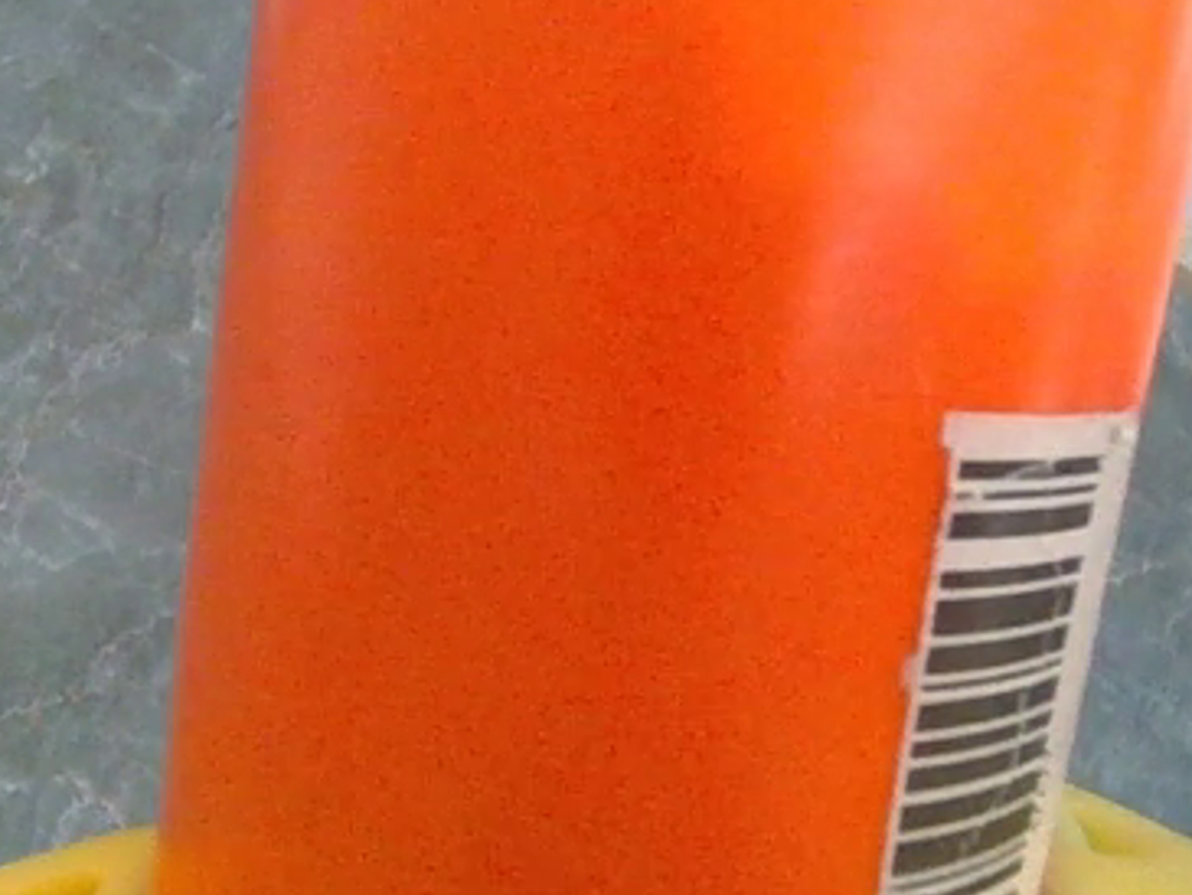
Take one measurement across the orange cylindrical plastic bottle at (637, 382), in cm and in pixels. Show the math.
Physical size ~ 4.1 cm
Edges: (220, 332), (1073, 435)
Size in pixels = sqrt((1073 - 220)**2 + (435 - 332)**2) = 859 px
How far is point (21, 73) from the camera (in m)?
0.434
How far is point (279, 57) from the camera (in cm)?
6.2
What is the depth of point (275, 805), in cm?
6.1
